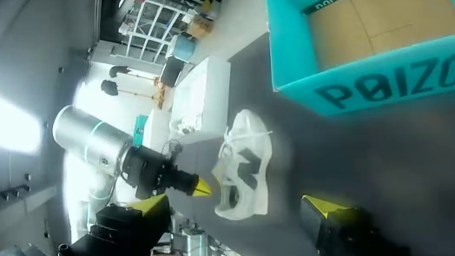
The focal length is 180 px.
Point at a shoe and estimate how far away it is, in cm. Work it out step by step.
Pixel: (246, 149)
Edges: (237, 220), (246, 109)
Size in pixels = √((246 − 237)² + (220 − 109)²) = 111 px
Physical size ≈ 27.6 cm
Depth = focal length × physical size ÷ size in pixels = 180 × 27.6 ÷ 111 = 44.8 cm
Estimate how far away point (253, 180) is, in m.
0.461
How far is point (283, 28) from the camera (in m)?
0.307
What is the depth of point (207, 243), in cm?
189.0
